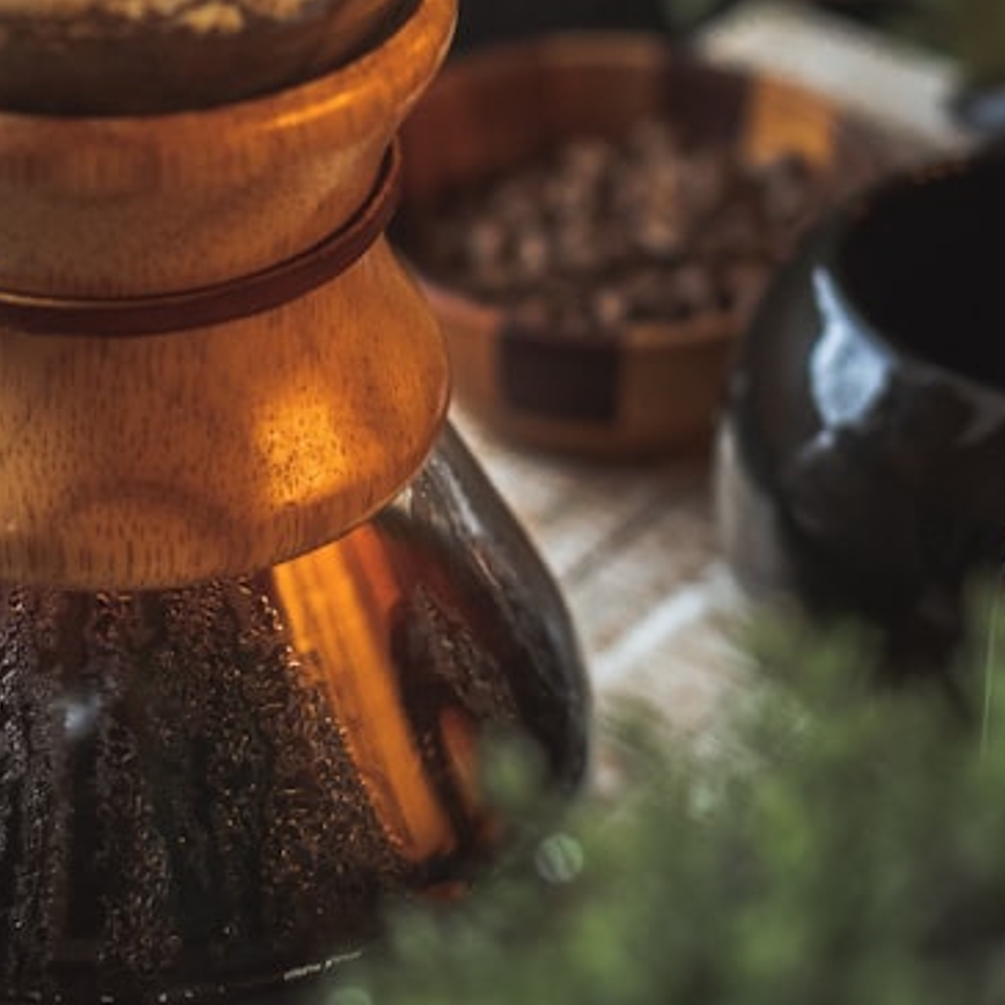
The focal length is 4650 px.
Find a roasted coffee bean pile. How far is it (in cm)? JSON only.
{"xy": [622, 230], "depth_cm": 83.1}
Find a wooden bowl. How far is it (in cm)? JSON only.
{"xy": [542, 313], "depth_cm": 80.3}
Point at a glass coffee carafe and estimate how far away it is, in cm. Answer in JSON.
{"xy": [95, 448], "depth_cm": 59.3}
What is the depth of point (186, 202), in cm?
57.2
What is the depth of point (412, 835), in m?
0.618
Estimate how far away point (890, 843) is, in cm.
47.4
